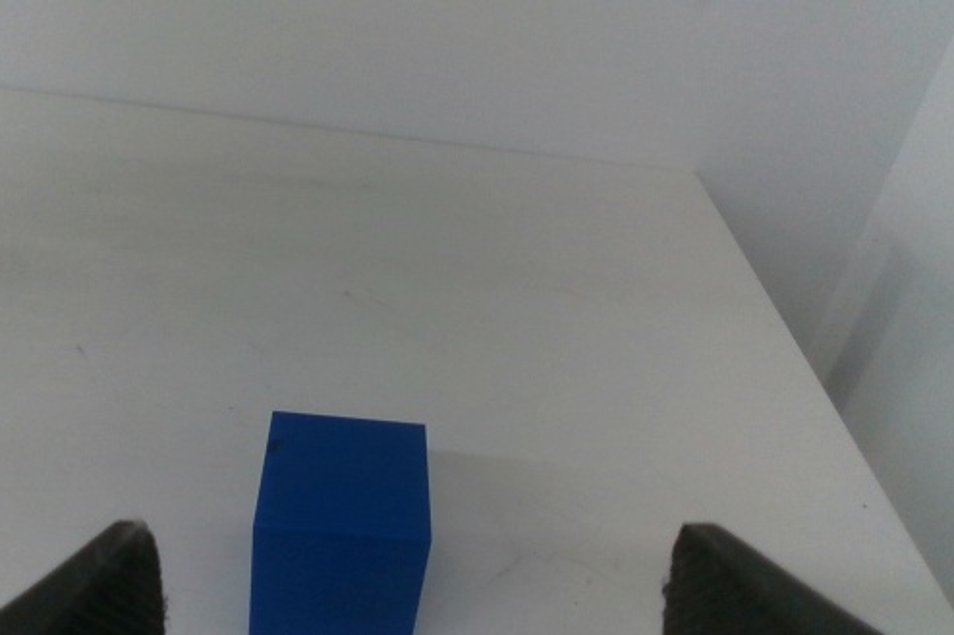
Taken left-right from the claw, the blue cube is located 0.6 inches to the left.
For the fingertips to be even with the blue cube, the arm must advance 4.2 inches.
